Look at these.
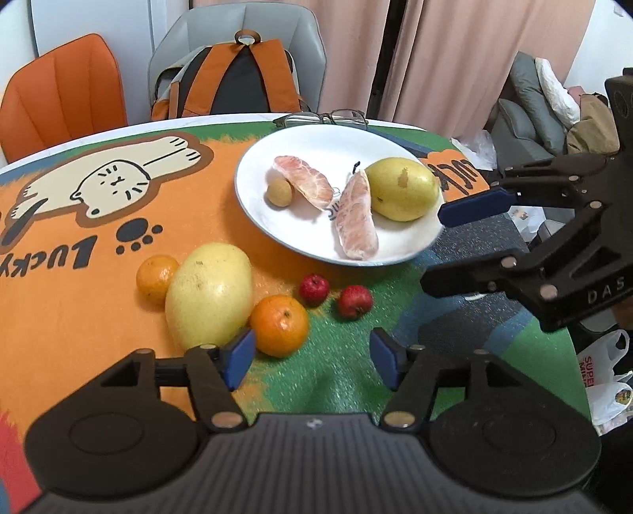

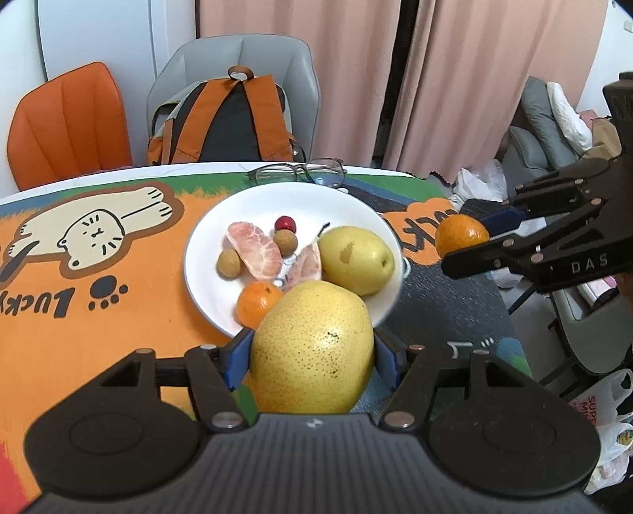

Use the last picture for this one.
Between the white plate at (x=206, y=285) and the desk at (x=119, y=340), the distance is 108 mm.
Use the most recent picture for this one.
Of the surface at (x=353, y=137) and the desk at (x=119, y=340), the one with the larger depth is the surface at (x=353, y=137).
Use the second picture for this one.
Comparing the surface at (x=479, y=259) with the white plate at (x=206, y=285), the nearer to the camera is the surface at (x=479, y=259).
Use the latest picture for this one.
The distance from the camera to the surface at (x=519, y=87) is 1229 mm.
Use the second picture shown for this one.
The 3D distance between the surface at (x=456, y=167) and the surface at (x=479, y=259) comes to 1856 mm.
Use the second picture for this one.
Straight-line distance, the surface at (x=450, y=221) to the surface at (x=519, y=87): 1899 mm.
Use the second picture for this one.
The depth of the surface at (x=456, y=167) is 1685 mm.
